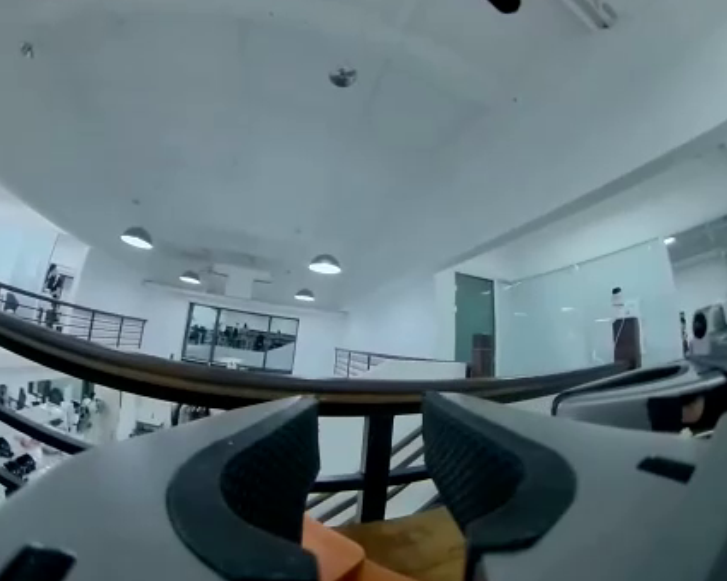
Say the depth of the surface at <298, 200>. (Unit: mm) 4082 mm
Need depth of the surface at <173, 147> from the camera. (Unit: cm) 283.1 cm
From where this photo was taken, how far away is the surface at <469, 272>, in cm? 410.5 cm
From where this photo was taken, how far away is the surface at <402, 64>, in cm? 185.9 cm
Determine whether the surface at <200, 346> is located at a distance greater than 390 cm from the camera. yes
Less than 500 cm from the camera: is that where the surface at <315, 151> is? yes
